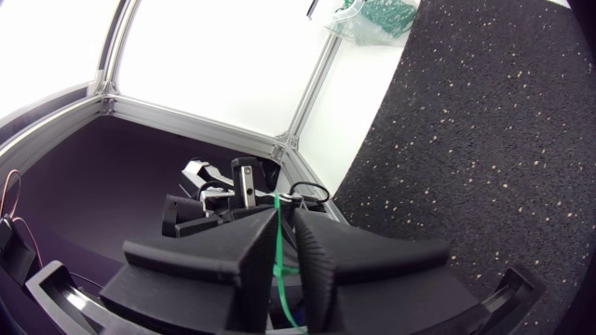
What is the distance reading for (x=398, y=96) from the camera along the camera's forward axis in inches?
15.08

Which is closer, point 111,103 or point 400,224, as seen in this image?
point 400,224

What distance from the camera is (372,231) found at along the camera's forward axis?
367mm

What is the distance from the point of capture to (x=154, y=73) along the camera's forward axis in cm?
59.3

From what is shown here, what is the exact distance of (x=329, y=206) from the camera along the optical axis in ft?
1.574

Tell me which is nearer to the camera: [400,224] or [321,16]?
[400,224]

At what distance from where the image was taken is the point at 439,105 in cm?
28.9

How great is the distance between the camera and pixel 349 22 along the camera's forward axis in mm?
397

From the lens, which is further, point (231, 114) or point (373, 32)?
point (231, 114)

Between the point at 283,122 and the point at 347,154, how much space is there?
1.184 feet

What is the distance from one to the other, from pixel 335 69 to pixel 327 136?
0.247 metres

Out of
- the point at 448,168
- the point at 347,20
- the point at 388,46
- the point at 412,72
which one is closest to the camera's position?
the point at 448,168

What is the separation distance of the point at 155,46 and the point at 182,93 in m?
0.206

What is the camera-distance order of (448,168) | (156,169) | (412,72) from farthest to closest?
(156,169) > (412,72) > (448,168)

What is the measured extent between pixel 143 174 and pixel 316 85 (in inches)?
76.05

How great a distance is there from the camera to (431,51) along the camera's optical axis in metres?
0.310

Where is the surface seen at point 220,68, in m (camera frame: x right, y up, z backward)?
(-0.239, 0.307, -0.660)

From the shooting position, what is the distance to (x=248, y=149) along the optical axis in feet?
2.518

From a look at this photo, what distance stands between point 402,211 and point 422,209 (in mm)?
40

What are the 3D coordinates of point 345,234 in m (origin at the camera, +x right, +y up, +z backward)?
(0.018, -0.025, -0.064)

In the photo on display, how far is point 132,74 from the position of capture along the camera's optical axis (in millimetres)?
564

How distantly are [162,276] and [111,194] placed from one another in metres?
1.987

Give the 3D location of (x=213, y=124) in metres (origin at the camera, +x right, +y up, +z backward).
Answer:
(-0.262, 0.114, -0.697)
